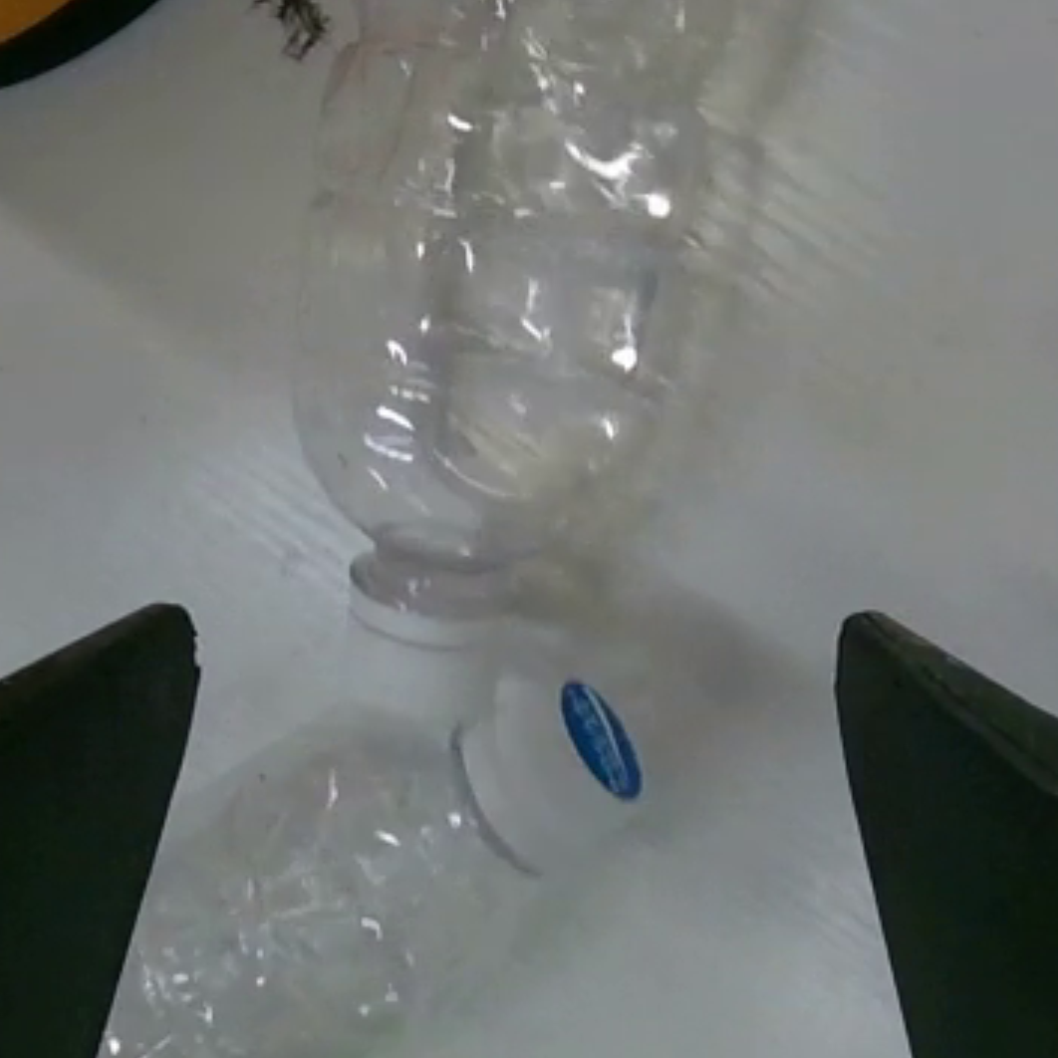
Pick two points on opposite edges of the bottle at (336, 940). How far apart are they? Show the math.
True span ≈ 7.3 cm
Edges: (242, 766), (389, 1036)
Apparent span = √((389 − 242)² + (1036 − 766)²) = 307 px
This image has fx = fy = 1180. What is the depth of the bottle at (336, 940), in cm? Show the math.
Distance from the camera = focal length × true span ÷ apparent span = 1180 × 7.3 ÷ 307 = 28.1 cm
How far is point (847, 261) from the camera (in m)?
0.22
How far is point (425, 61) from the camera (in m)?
0.23
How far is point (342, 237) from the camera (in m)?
0.25
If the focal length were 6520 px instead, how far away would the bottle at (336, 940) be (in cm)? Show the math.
Distance from the camera = focal length × true span ÷ apparent span = 6520 × 7.3 ÷ 307 = 155.0 cm
